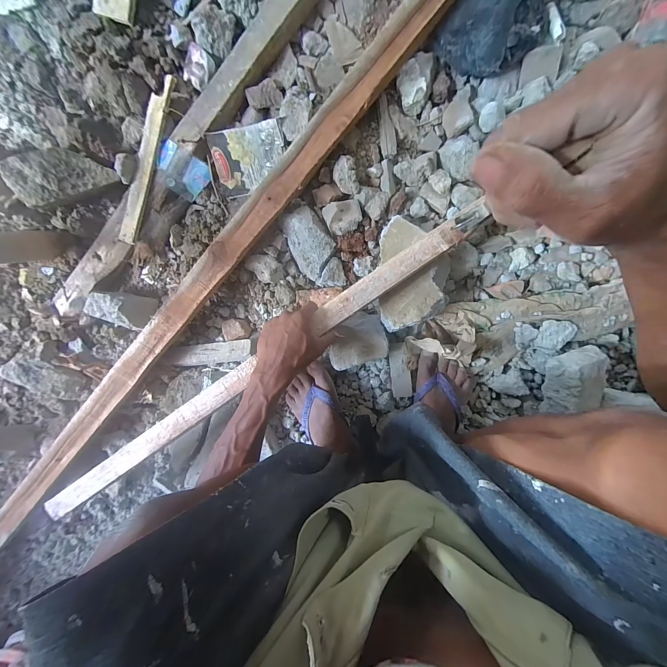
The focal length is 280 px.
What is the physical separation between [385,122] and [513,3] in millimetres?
245

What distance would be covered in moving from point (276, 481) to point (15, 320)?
721 mm

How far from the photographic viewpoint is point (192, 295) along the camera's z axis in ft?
1.748

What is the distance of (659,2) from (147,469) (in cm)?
134.7

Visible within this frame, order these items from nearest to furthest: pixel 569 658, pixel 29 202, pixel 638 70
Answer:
pixel 638 70 < pixel 569 658 < pixel 29 202

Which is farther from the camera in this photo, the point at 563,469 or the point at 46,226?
the point at 46,226

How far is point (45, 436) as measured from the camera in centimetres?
70.7

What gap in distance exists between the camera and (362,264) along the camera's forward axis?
0.572 metres

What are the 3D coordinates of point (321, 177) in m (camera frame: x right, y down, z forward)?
(-0.023, -0.304, 0.552)

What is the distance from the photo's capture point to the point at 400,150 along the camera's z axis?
546mm

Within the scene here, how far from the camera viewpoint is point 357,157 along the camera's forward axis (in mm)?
540

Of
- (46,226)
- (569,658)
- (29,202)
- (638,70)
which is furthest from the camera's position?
(46,226)

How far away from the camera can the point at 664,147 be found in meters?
0.123

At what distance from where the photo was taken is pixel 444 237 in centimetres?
43.8

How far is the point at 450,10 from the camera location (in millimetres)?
473

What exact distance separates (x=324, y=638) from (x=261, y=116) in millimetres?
707

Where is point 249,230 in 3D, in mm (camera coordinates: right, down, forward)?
(-151, -185, 508)

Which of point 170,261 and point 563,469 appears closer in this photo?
point 563,469

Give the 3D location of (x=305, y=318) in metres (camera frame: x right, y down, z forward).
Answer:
(-0.042, -0.023, 0.435)

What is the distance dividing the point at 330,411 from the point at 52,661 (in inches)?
16.98

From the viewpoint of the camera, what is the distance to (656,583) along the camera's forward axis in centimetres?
12.8

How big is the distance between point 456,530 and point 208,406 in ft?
1.291

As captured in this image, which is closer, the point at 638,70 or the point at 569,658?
the point at 638,70
